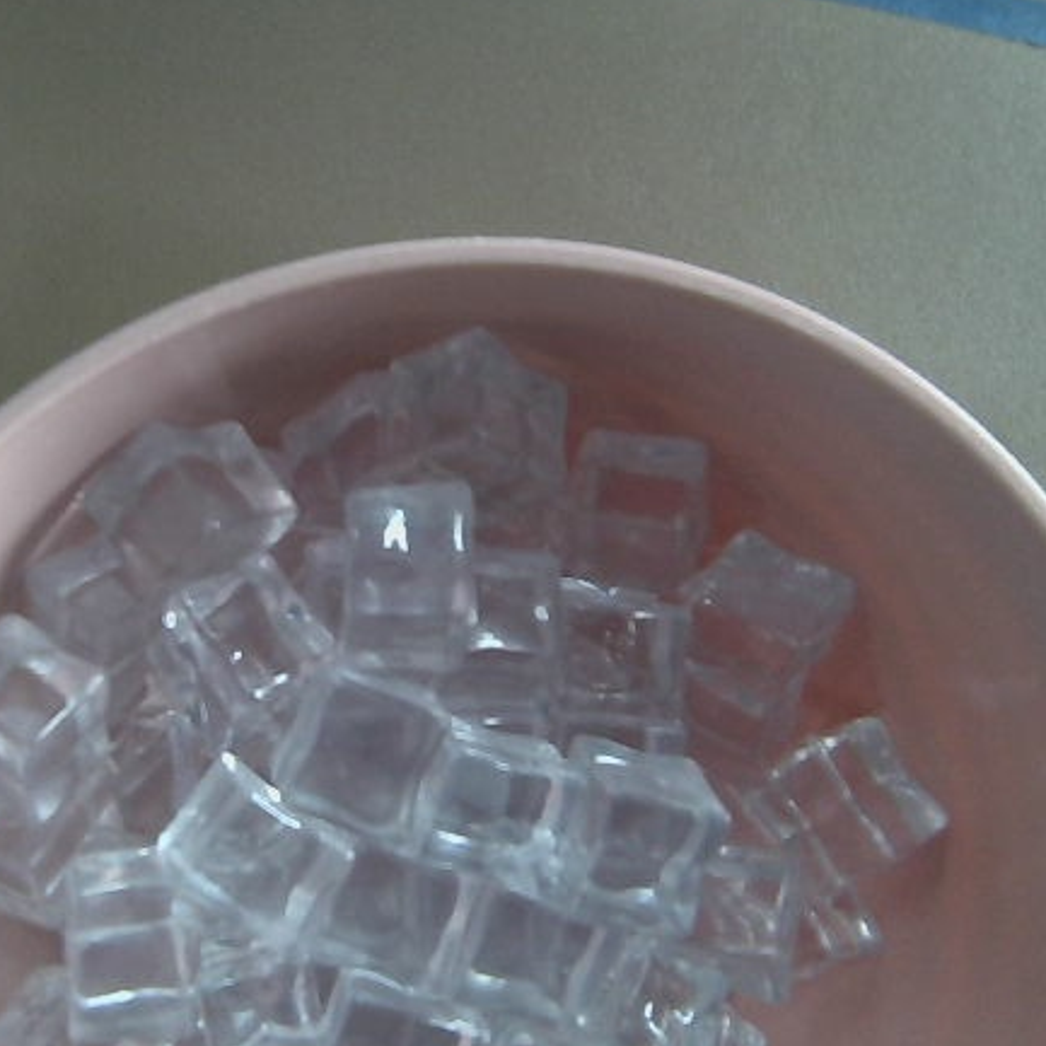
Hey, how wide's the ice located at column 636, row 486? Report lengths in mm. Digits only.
25
